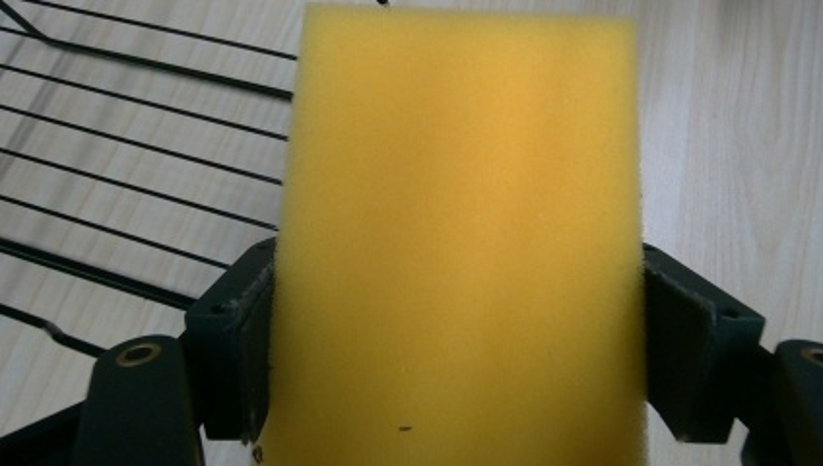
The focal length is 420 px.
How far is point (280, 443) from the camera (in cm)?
7.5
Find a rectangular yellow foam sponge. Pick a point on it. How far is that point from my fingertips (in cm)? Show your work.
Where the fingertips would meet: at (447, 261), depth ≈ 11.4 cm
Rectangular yellow foam sponge: at (459, 323), depth ≈ 7.5 cm
Forward = object depth − fingertip depth = 7.5 − 11.4 = -3.9 cm
Right of the fingertips ≈ -0.1 cm
Down from the fingertips ≈ 0.9 cm
Straight-line distance = √(forward² + right² + down²) = √((-3.9)² + (-0.1)² + 0.9²) = 4.0 cm
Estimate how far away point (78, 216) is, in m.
0.20
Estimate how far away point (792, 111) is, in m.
0.19
